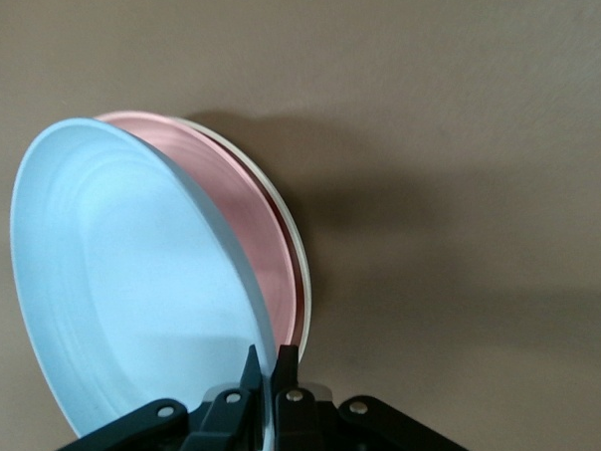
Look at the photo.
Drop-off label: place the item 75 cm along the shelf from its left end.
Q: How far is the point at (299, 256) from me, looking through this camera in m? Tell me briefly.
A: Approximately 0.200 m.
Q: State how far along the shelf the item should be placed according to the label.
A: The label says 75 cm from the left end of the shelf.
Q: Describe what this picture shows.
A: A black gripper is at the rim of a light blue plate, with a pink one and a pale one behind it, against a plain brownish surface with soft shadows.
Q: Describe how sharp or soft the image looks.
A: The image is slightly soft, with little fine detail visible.
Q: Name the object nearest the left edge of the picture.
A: It is a light blue round plate or shallow dish.
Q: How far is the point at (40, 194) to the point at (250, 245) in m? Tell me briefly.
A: Approximately 0.118 m.
